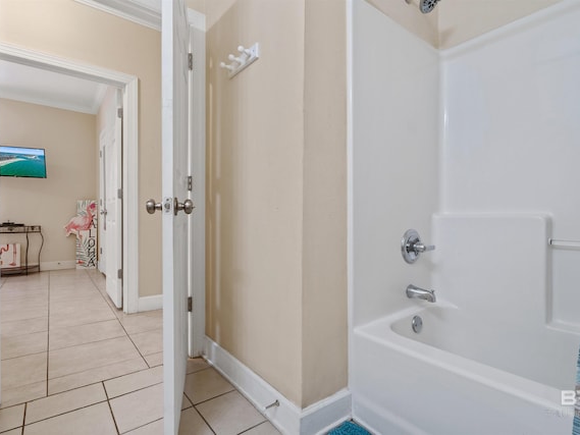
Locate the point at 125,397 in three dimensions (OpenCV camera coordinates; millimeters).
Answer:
(-737, 814, 1409)

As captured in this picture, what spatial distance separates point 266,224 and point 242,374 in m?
0.72

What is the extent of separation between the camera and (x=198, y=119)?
168 cm

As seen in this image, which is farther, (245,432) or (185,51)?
(185,51)

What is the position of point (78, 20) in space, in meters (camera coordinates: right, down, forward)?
(-1.62, -1.51, 2.42)

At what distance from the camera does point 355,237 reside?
1.21 meters

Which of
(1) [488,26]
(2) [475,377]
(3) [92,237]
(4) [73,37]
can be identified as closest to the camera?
(2) [475,377]

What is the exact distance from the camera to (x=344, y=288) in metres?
1.21

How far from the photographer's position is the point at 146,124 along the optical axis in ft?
8.71

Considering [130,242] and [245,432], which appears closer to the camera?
[245,432]

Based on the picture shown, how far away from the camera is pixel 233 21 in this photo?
1.48 m

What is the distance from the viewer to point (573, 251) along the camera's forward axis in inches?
47.0

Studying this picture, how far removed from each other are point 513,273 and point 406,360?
74 cm

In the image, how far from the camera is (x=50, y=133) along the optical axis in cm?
482

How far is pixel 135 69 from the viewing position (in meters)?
2.63

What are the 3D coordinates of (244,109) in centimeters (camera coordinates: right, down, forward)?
(-21, -50, 142)

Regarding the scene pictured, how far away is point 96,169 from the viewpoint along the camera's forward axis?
514cm

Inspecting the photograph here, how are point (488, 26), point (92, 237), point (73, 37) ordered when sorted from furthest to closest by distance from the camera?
point (92, 237), point (73, 37), point (488, 26)

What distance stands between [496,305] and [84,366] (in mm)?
2144

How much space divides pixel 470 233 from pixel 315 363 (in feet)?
3.28

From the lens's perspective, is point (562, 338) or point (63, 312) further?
point (63, 312)

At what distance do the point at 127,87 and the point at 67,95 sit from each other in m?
2.76

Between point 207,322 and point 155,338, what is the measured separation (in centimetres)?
60
